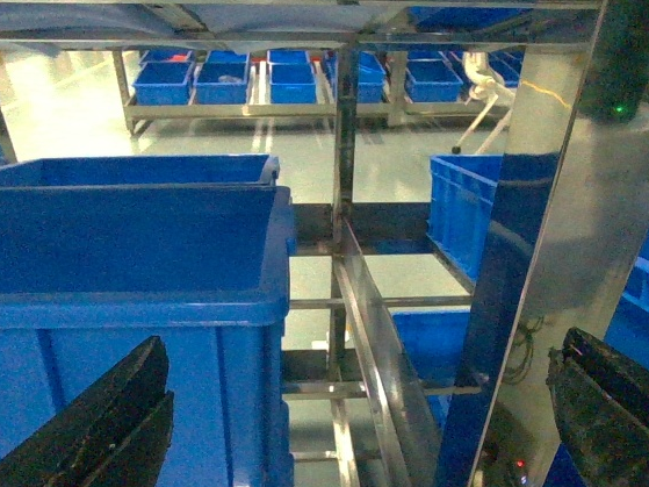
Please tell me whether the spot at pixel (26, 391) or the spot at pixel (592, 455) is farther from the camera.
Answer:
spot at pixel (26, 391)
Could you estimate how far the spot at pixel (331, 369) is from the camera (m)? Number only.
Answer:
1.127
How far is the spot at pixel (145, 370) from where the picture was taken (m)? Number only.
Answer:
0.088
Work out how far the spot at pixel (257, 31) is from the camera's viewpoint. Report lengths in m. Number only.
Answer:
0.582
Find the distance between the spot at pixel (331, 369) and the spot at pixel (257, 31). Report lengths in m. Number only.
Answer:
0.793
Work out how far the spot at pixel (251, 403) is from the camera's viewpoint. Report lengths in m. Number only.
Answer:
0.294
